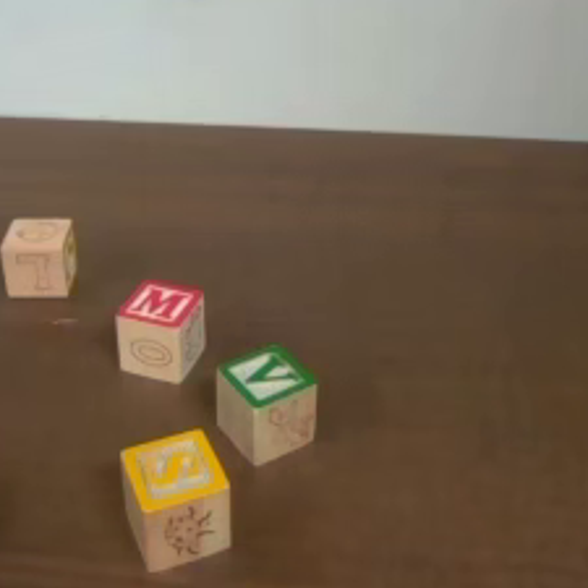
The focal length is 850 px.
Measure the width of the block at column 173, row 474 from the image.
about 3.4 centimeters
